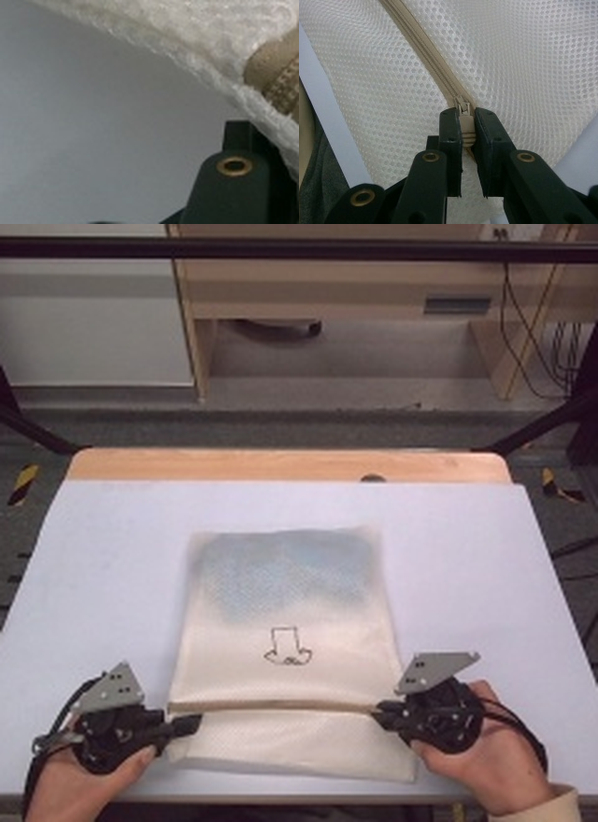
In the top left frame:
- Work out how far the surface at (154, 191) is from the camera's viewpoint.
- Around 138 mm
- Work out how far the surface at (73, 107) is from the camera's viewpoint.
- Around 151 mm
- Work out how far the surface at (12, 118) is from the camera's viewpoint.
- Around 148 mm
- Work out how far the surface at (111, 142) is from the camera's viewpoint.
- Around 145 mm
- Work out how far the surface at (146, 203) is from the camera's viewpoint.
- Around 136 mm
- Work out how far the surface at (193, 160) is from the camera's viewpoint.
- Around 146 mm
